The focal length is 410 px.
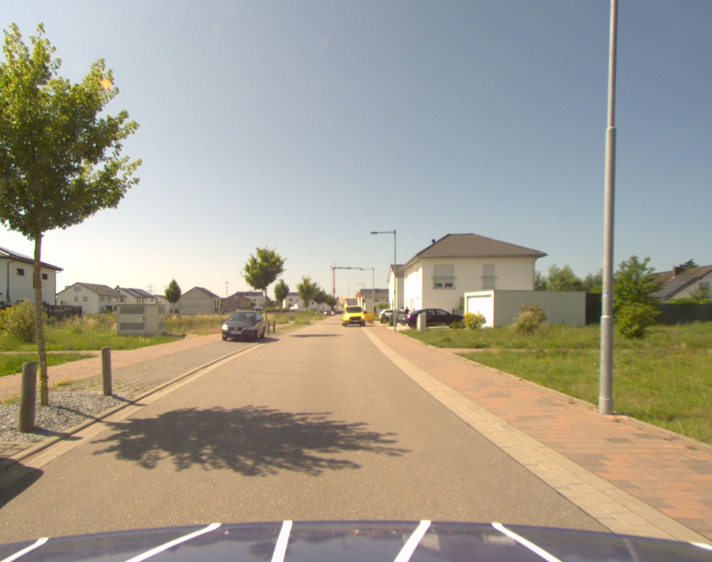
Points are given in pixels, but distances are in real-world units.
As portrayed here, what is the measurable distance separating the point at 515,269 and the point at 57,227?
3481cm

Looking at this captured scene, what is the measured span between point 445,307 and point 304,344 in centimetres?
1990

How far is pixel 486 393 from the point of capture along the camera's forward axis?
7941 mm

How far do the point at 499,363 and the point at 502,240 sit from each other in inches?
1166

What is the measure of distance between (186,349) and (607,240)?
45.5 feet

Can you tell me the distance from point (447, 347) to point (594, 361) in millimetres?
5348

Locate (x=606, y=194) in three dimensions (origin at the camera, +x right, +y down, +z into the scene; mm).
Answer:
(3150, -1078, 6037)

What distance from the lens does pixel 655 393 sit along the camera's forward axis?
25.3 ft

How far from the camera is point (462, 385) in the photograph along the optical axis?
8.62m

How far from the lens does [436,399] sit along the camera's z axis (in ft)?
24.6

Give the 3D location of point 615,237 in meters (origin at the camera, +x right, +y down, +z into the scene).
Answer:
(3.27, -0.52, 6.02)

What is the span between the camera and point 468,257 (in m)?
35.9

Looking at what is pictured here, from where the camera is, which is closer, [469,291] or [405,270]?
[469,291]

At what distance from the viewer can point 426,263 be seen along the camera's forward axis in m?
36.0

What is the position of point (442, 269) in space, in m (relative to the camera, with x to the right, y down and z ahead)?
(6.82, -0.80, 36.07)

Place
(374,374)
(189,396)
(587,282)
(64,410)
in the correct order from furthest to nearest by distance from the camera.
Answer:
1. (587,282)
2. (374,374)
3. (189,396)
4. (64,410)

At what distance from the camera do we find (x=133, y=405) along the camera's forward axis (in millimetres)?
6592

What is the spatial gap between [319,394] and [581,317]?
27.9m

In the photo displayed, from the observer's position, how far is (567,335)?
69.3 ft

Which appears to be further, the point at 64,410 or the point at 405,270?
the point at 405,270

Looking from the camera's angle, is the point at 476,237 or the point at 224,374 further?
the point at 476,237

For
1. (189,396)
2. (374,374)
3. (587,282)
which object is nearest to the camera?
(189,396)

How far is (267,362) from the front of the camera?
498 inches
